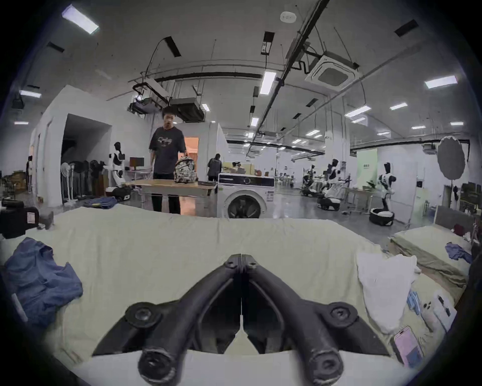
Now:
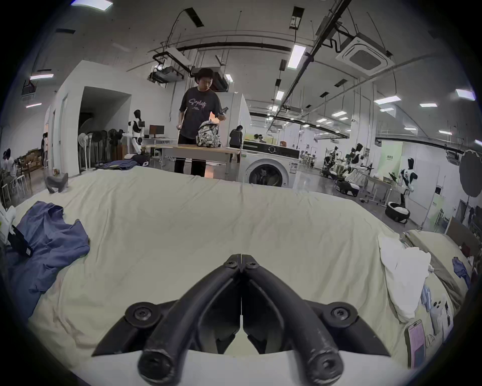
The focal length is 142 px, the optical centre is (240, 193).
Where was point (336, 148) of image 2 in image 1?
[313, 166]
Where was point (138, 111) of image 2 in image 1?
[118, 144]
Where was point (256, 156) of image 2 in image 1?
[232, 189]
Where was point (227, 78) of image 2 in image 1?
[204, 108]
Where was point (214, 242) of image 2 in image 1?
[192, 284]
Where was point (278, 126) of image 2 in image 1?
[255, 151]
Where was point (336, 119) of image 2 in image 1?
[310, 138]
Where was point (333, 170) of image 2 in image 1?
[312, 188]
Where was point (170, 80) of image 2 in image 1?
[149, 111]
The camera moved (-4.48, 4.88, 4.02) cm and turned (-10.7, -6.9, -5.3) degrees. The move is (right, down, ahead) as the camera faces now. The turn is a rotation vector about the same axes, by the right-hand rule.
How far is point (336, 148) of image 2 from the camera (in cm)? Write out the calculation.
Same point in image 1: (313, 166)
Lens distortion: too large to triangulate
Depth ≈ 536.8 cm
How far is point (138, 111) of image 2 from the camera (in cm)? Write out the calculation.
Same point in image 1: (118, 144)
Lens distortion: too large to triangulate
Depth ≈ 265.7 cm
